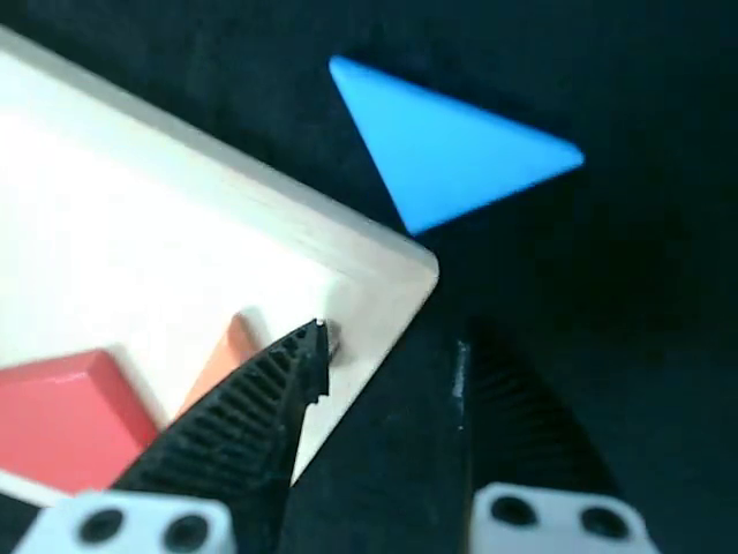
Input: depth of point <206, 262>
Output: Around 11.5 centimetres
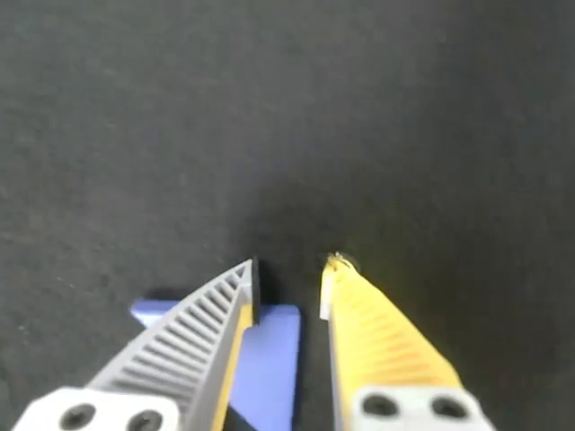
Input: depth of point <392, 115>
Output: Around 10.5 centimetres
